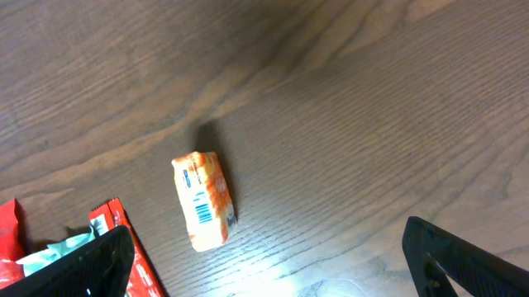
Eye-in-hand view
How far from the camera would you say the small orange box is in m? No need to be exact. Answer: 0.20m
How big is the small orange box along its longest side in m? No need to be exact. Answer: 0.08m
